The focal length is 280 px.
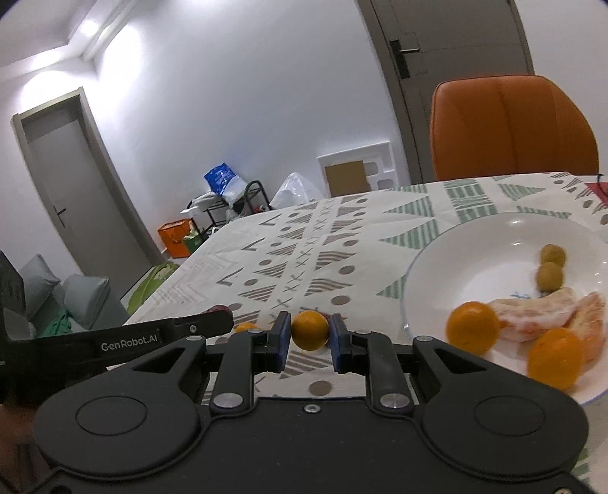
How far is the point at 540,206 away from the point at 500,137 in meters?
0.376

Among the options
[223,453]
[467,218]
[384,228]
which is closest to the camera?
[223,453]

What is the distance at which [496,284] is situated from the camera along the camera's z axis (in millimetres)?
213

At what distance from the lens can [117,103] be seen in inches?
74.36

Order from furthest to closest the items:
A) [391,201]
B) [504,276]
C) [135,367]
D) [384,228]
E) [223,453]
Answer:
[391,201] → [384,228] → [504,276] → [135,367] → [223,453]

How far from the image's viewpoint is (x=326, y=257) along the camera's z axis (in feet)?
1.120

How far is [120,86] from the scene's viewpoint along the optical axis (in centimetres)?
177.3

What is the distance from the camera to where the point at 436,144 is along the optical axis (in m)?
0.540

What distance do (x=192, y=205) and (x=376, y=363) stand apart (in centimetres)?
222.6

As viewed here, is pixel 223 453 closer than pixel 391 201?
Yes

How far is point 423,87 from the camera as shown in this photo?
1272mm

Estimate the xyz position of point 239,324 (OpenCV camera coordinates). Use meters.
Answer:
(-0.071, 0.072, 0.268)

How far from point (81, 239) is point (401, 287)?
270.0 cm

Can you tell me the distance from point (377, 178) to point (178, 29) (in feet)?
5.897

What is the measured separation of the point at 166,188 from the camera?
7.445 ft

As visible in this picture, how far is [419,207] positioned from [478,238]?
144 mm

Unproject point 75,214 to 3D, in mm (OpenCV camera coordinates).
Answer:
(-2102, -329, 1849)

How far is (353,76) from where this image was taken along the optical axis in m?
1.368

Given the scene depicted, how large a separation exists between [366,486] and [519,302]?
203 millimetres

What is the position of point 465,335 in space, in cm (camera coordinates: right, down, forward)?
(10.2, 5.6, 16.2)

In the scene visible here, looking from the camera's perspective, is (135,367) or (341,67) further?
(341,67)

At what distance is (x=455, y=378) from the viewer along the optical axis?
61mm

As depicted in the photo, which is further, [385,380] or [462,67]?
[462,67]
